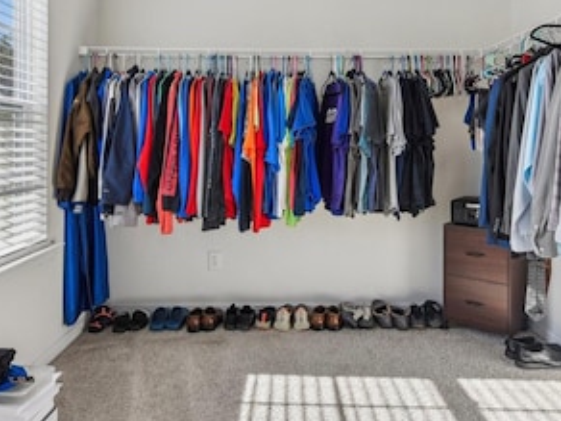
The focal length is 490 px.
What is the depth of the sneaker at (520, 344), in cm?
265.6
